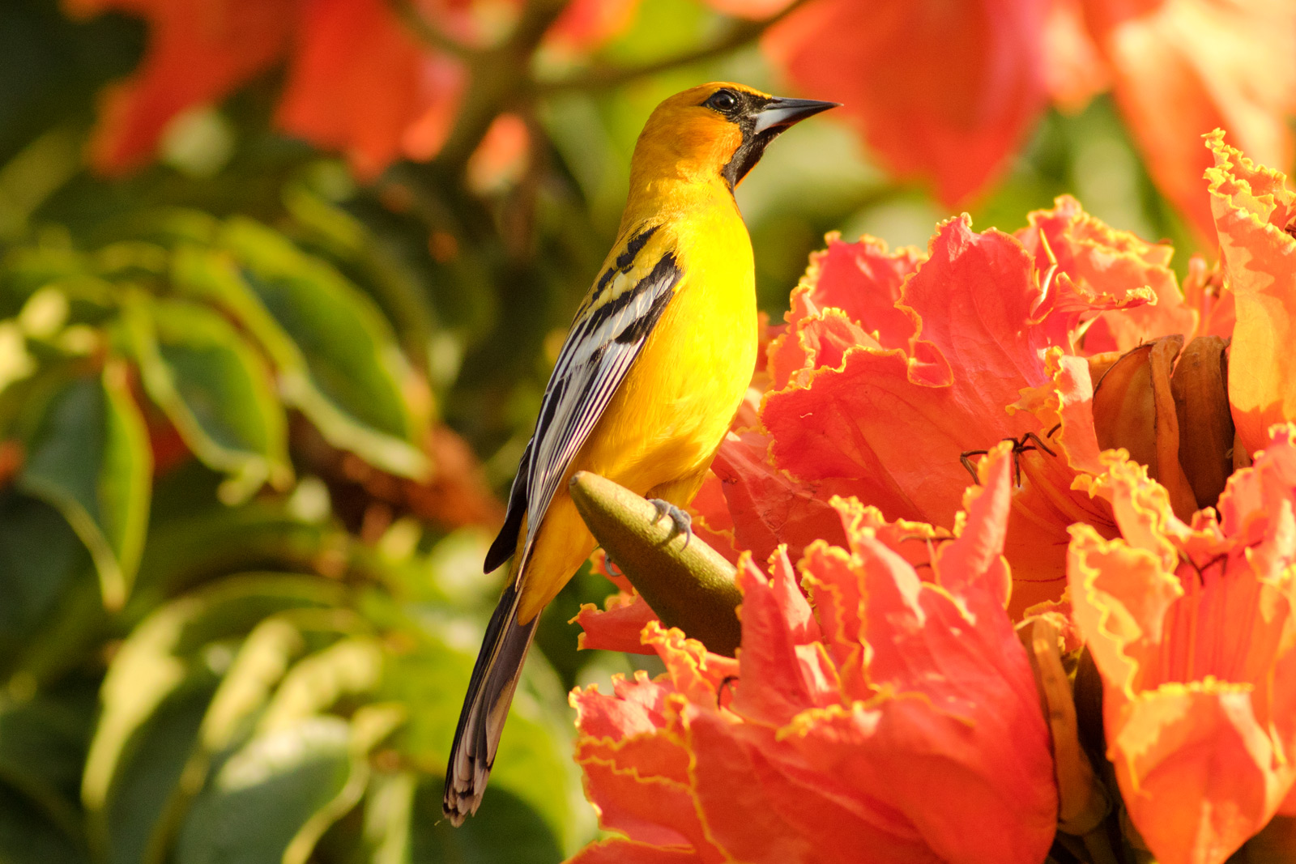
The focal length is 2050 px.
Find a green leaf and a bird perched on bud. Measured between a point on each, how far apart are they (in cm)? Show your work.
Green leaf: at (175, 662), depth ≈ 60.3 cm
Bird perched on bud: at (635, 378), depth ≈ 52.9 cm
Difference in the image plane ≈ 15.9 cm
Depth difference = 60.3 - 52.9 = 7.4 cm
Distance = sqrt(difference in the image plane^2 + depth difference^2) = sqrt(15.9^2 + 7.4^2) = 17.5 cm
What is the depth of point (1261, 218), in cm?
37.0
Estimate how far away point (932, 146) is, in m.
0.677
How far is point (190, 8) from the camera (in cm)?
73.2
